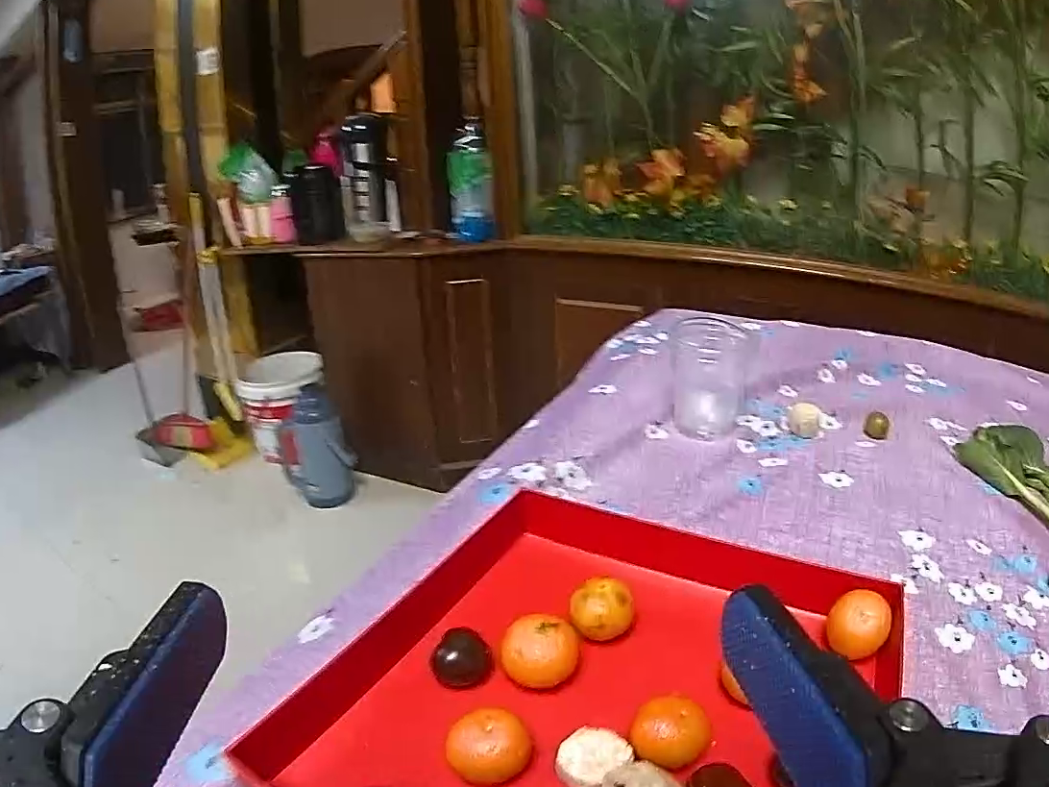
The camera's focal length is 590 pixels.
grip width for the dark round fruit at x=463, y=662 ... 28 mm.
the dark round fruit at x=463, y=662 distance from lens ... 253 mm.
